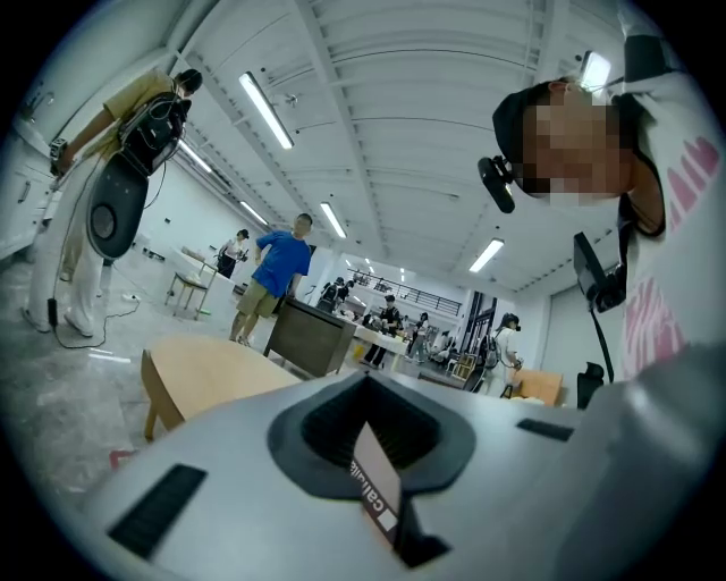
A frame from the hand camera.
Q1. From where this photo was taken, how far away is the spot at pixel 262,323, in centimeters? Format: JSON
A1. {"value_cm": 297.6}

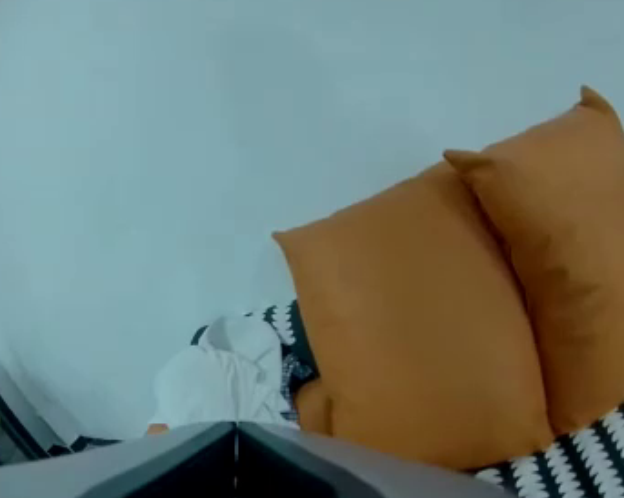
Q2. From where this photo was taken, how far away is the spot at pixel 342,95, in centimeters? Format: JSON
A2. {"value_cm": 50.0}

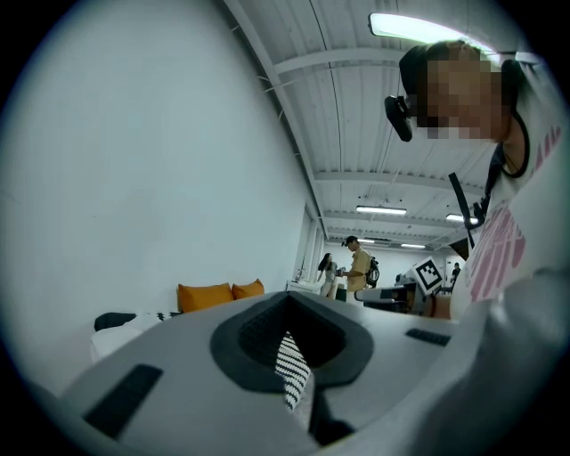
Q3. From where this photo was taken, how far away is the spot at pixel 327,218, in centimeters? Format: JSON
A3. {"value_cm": 422.4}

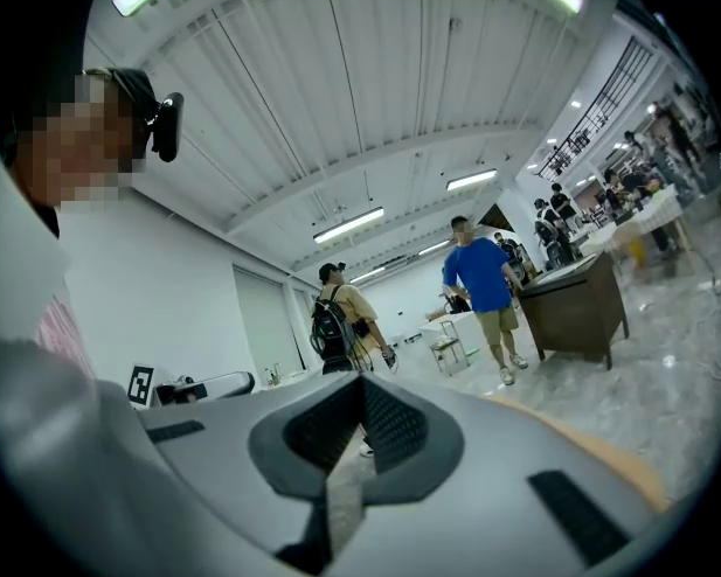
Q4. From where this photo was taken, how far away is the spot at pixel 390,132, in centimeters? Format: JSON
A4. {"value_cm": 159.9}

